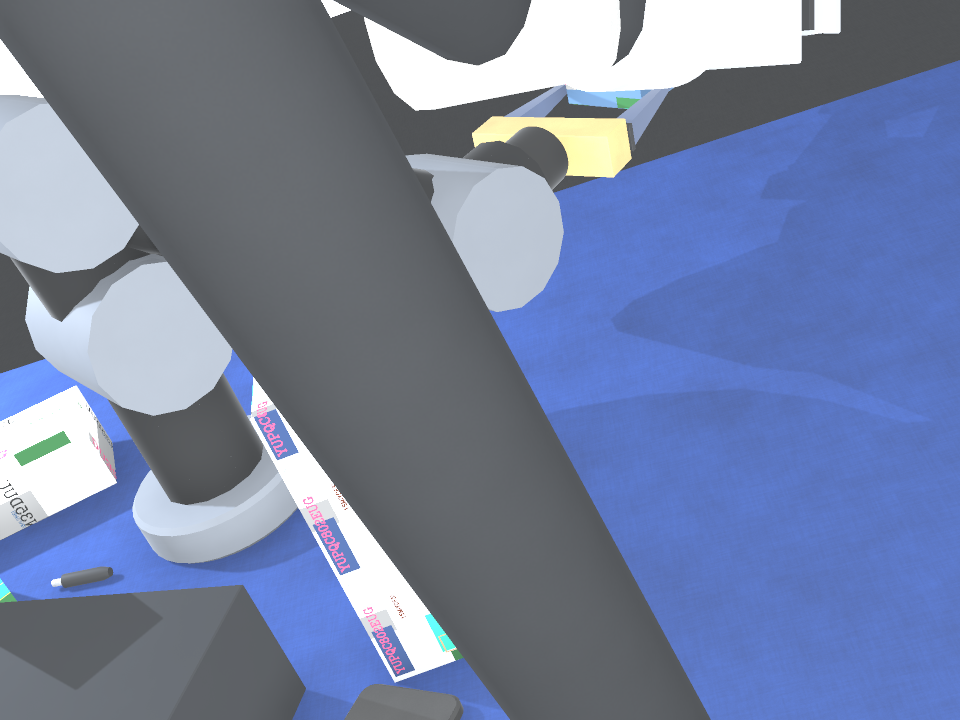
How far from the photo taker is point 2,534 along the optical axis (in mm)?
1006

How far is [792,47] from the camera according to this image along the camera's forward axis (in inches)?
23.19

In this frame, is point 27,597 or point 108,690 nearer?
point 108,690

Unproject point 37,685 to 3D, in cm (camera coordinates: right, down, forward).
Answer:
(-24.7, 18.2, 67.6)

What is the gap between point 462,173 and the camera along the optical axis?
2.824 feet

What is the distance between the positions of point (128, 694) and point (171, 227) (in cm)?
47.5

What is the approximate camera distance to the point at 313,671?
745 millimetres

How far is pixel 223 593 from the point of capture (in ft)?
2.255

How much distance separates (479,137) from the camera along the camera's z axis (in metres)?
1.018

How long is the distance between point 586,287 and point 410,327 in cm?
77.4

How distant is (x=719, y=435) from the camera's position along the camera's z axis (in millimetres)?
799

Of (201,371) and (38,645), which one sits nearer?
(38,645)

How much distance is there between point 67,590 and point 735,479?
1.656 feet

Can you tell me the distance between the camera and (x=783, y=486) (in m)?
0.738

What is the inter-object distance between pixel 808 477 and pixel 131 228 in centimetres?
45.2

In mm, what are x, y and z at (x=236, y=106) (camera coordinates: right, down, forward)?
(-43, -45, 216)

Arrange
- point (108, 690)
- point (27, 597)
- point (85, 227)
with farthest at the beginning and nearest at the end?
point (27, 597) > point (85, 227) > point (108, 690)

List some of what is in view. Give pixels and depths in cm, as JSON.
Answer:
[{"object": "plug", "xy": [83, 577], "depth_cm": 90.4}]
